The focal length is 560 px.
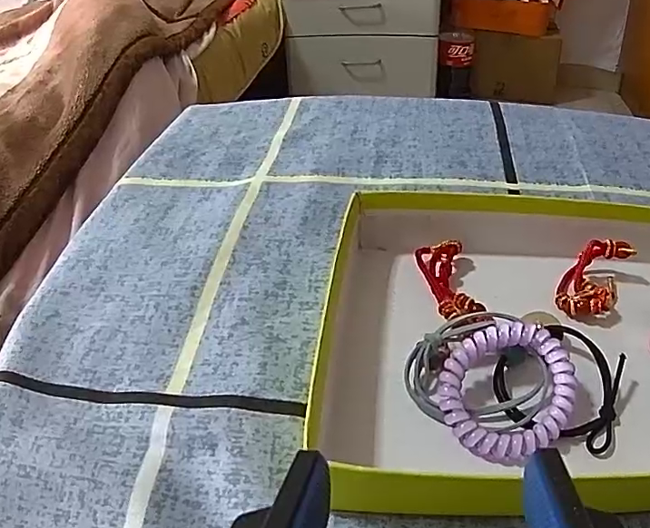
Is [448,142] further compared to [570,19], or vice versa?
[570,19]

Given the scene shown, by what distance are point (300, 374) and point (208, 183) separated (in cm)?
17.1

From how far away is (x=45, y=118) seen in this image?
644 mm

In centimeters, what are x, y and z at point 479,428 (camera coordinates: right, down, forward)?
(5.5, 5.9, 18.9)

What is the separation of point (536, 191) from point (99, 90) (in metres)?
0.577

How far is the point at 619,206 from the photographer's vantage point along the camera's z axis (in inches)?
9.83

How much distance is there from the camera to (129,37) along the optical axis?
0.739 metres

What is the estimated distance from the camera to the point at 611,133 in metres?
0.369

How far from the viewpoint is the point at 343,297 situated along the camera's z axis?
0.789 feet

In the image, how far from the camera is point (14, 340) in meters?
0.248

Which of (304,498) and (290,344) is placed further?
(290,344)

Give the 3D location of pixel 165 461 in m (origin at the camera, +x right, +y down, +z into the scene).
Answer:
(-0.063, 0.072, 0.197)

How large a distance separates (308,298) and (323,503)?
16.0cm

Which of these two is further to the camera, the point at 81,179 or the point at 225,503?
the point at 81,179

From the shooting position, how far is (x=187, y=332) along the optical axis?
0.250 meters

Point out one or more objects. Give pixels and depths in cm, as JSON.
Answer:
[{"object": "tray", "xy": [614, 493], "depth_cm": 14.8}]

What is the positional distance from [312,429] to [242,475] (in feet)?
0.125

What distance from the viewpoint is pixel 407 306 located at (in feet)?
0.822
